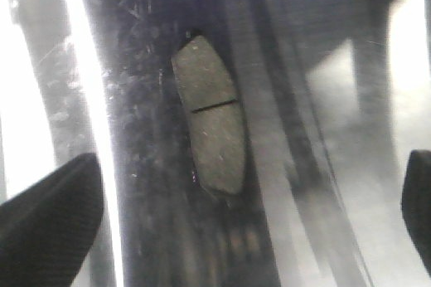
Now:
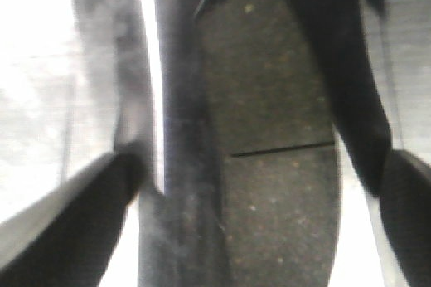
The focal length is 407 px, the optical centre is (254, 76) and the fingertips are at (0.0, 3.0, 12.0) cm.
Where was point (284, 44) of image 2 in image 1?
[211, 60]
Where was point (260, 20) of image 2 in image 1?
[200, 52]
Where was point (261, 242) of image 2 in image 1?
[210, 149]
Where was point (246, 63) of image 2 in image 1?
[196, 69]
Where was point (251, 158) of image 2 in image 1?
[202, 110]
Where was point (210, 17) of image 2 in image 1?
[180, 53]
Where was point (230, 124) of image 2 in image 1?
[191, 95]
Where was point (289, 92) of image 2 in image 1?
[215, 79]
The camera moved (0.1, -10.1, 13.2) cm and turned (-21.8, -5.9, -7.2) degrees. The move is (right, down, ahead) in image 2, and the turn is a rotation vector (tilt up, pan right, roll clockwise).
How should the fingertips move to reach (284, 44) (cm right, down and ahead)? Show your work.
Same point in image 1: (211, 60)
Lens distortion: small
Corrected for the turn = (211, 60) rotated by (21.8, 5.9, 7.2) degrees = (264, -108)
Parallax in y = -108 - 44 = -152 px
Pixels from centre = -108 - 76 = -184 px
Depth = (focal length * move down - pixels from centre * move ahead) / parallax = (407 * (-10.1) - (-184) * 13.2) / (-152) = (-4110.7 - (-2428.8)) / (-152) = -1681.9 / (-152) = 11.1 cm
Right of the camera = (x - centre x) * depth / focal length = (284 - 254) * 11.1 / 407 = 0.8 cm
Down from the camera = (y - centre y) * depth / focal length = (44 - 76) * 11.1 / 407 = -0.9 cm
From the fingertips = (right, down, depth) - fingertips = (0.8, -0.9, 11.1) - (0.0, 3.0, 12.0) = (0.8, -3.9, -0.9) cm
Between the fingers? no
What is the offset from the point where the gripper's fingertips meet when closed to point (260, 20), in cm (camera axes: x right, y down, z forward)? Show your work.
Same point in image 1: (200, 52)
Lens distortion: small
Corrected for the turn = (200, 52) rotated by (21.8, 5.9, 7.2) degrees = (253, -119)
Parallax in y = -119 - 20 = -139 px
Pixels from centre = -119 - 76 = -195 px
Depth = (focal length * move down - pixels from centre * move ahead) / parallax = (407 * (-10.1) - (-195) * 13.2) / (-139) = (-4110.7 - (-2574)) / (-139) = -1536.7 / (-139) = 11.1 cm
Right of the camera = (x - centre x) * depth / focal length = (260 - 254) * 11.1 / 407 = 0.2 cm
Down from the camera = (y - centre y) * depth / focal length = (20 - 76) * 11.1 / 407 = -1.5 cm
From the fingertips = (right, down, depth) - fingertips = (0.2, -1.5, 11.1) - (0.0, 3.0, 12.0) = (0.2, -4.5, -0.9) cm
Between the fingers? no
